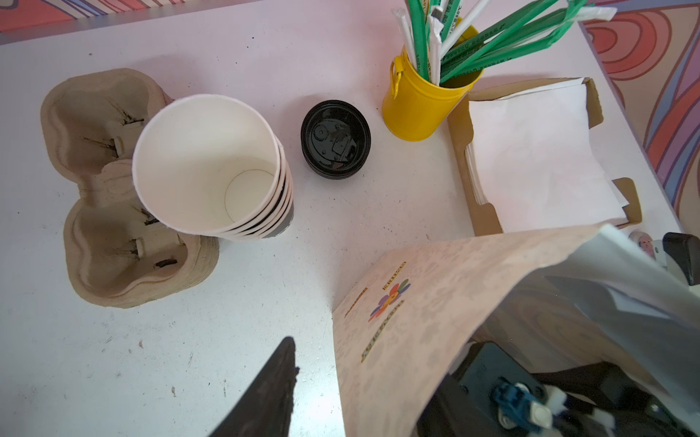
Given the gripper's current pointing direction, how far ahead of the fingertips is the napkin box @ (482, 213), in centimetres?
24.0 cm

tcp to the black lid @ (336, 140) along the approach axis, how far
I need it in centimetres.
27.5 cm

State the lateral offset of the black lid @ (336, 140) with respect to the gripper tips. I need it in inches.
left 0.8 in

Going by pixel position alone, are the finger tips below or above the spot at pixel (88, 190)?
below

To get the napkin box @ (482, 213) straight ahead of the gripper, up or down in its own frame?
down

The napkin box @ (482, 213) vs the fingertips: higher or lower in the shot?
higher

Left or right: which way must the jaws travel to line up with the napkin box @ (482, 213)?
right

